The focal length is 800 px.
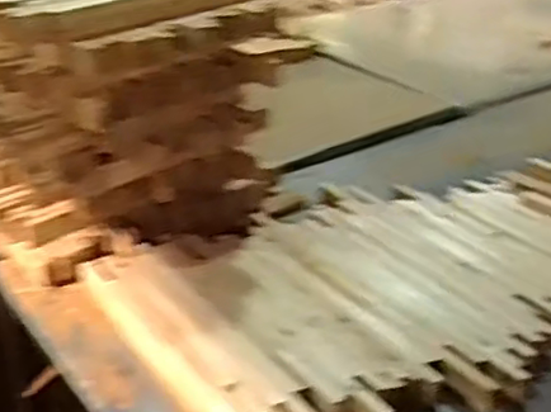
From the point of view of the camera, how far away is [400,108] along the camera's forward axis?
2268mm

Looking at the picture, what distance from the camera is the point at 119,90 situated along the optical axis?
1.329 m

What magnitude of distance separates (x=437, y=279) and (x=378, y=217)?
23.3cm

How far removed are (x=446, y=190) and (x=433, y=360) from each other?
641 millimetres

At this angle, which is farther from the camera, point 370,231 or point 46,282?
point 370,231

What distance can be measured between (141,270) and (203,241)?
14.3 cm

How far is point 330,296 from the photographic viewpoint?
1359 millimetres

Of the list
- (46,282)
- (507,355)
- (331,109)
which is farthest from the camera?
(331,109)

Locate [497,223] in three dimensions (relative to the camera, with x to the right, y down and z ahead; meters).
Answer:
(0.439, 0.035, 1.609)

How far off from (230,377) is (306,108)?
1260 millimetres

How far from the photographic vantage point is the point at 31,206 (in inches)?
56.27

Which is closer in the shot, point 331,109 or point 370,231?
point 370,231

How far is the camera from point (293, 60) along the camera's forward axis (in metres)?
2.310

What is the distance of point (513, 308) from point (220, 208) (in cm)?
58.9

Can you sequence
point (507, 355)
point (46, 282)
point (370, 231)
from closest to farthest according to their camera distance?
point (507, 355)
point (46, 282)
point (370, 231)

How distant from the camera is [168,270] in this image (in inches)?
56.11

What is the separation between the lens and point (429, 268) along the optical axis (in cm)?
146.7

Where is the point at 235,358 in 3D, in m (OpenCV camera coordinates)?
(-0.061, 0.231, 1.210)

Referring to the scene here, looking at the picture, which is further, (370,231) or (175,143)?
(370,231)

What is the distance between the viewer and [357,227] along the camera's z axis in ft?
5.150

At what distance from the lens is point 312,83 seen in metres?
2.294

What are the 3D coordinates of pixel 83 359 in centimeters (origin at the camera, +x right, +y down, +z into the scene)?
(-31.0, 24.8, 127.6)

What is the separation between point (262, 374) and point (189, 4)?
2.207ft
